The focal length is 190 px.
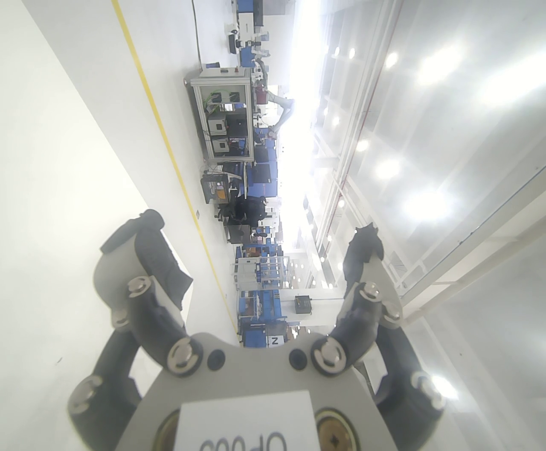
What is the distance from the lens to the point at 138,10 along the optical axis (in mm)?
1660

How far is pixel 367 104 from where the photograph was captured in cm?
553.7

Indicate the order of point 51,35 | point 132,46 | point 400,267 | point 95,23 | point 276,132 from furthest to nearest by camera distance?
point 400,267 > point 276,132 > point 132,46 > point 95,23 > point 51,35

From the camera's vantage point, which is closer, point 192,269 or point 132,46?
point 132,46

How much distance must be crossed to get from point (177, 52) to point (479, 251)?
602.7cm

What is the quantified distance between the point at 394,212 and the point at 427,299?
8.061 ft

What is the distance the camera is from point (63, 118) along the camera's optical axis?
0.334 metres

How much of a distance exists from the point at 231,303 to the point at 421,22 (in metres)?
7.911

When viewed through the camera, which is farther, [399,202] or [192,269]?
[399,202]

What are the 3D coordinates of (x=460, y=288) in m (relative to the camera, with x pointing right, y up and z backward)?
(4.505, -1.453, -4.330)

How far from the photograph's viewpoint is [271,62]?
15.989 ft

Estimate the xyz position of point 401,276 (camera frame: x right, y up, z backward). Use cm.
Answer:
(423.3, -158.0, -579.2)

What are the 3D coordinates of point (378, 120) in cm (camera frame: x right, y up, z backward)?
(329.0, 295.1, -541.6)

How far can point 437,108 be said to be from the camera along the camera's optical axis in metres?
4.016

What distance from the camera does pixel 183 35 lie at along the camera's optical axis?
2.561 meters

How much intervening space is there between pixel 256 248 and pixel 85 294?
6.441 meters

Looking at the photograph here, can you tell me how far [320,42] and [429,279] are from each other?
6.521m

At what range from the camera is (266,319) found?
20.594 feet

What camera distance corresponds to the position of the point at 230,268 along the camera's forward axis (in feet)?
17.474

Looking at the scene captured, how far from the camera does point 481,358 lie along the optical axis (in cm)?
403.5

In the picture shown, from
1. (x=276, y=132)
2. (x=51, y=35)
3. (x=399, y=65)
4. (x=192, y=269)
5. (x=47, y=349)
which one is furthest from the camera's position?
(x=399, y=65)

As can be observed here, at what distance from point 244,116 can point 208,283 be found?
9.900 ft

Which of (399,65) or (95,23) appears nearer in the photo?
(95,23)
